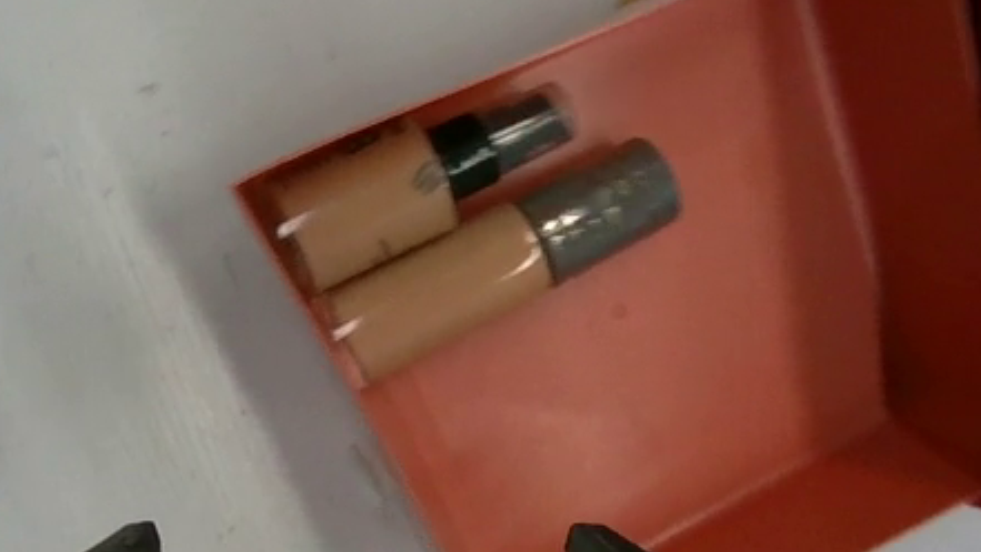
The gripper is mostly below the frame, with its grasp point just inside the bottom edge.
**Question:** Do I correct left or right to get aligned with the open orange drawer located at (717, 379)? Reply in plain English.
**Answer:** For alignment with the open orange drawer located at (717, 379), the direction of travel is right.

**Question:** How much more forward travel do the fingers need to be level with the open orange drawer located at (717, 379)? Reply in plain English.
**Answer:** Projected onto the approach axis, the distance from the fingertips to the open orange drawer located at (717, 379) comes to 13.0 cm.

